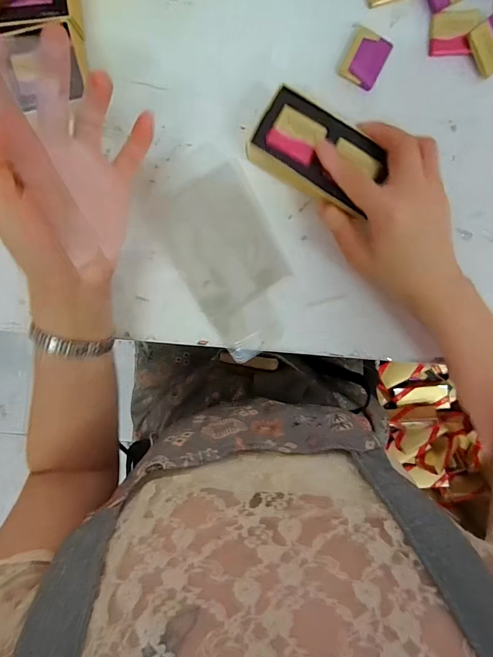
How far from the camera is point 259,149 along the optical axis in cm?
30.3

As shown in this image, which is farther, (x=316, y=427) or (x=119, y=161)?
(x=316, y=427)

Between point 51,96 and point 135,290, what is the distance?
15.7 centimetres

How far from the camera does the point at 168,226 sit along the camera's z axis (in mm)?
347

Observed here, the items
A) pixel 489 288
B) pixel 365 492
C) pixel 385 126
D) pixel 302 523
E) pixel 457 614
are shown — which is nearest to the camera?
pixel 457 614

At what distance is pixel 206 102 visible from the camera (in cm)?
33.1

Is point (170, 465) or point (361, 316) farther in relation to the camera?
point (361, 316)

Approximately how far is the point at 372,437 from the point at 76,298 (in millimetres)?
239

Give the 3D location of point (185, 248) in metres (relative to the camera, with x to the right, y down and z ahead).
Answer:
(-0.056, -0.074, 0.352)

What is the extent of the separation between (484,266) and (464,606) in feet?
0.94

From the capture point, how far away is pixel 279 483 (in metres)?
0.25

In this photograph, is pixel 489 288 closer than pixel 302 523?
No

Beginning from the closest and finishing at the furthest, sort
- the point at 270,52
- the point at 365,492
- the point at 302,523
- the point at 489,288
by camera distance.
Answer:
the point at 302,523
the point at 365,492
the point at 270,52
the point at 489,288

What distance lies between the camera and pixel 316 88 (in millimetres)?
328

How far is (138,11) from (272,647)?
1.444ft

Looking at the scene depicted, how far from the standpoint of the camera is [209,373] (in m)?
0.48

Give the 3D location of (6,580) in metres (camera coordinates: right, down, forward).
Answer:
(-0.133, 0.140, 0.208)

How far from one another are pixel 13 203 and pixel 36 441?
19.7 centimetres

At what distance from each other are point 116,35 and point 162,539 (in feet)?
1.25

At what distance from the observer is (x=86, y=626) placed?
0.17 metres

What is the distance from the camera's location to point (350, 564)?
19.7 cm

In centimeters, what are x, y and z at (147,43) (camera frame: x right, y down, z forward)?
(-8.3, -23.9, 32.2)

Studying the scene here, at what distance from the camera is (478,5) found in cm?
31.8
